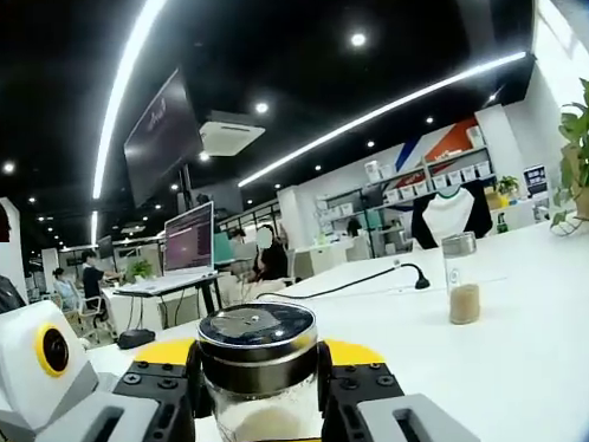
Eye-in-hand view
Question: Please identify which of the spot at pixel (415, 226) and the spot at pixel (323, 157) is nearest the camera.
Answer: the spot at pixel (415, 226)

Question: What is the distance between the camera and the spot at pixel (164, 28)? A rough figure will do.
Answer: 1.6 m

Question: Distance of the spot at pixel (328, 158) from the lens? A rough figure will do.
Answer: 6.0 m

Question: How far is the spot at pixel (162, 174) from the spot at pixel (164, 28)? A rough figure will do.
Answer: 1.9 m

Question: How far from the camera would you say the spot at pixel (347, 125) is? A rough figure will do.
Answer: 3.9 m

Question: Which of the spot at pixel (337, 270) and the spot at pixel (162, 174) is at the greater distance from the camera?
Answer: the spot at pixel (337, 270)

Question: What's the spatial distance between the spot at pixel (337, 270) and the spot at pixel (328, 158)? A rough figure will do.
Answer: 5.2 m

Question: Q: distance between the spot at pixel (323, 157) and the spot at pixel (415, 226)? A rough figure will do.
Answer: 4.9 m

